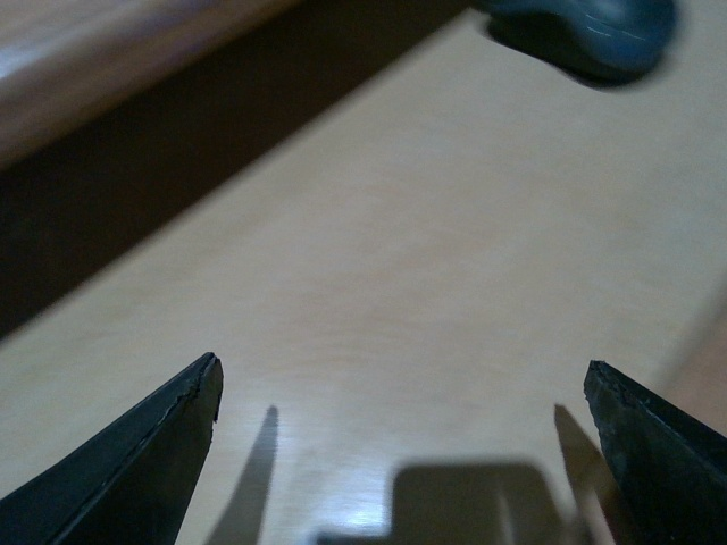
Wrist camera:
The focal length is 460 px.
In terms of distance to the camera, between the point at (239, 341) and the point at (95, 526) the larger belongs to the point at (239, 341).
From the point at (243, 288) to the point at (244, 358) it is 0.028 m.
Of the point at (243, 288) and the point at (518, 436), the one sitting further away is the point at (243, 288).
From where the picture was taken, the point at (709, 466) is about 0.070 m away.
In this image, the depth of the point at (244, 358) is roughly 0.156 m.
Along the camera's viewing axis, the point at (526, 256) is 0.173 m out.
